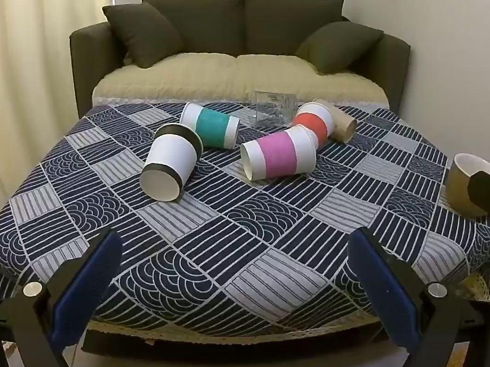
Q1. Imagine someone sliding the black-banded paper cup at x=175, y=152 over to the pink cup at x=287, y=152. Right or left, in the image?
(A) left
(B) right
A1. B

Q2. With the gripper camera view in mind, would the black-banded paper cup at x=175, y=152 be narrower than 3 centimeters?
(A) Yes
(B) No
A2. B

Q3. Across the image, toward the black-banded paper cup at x=175, y=152, which way does the tan mug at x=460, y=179 need to go? Left or right?
(A) left
(B) right
A3. A

Q4. To get to the tan mug in this view, which way must the teal-banded cup at x=216, y=127 slide, left or right?
(A) right
(B) left
A4. A

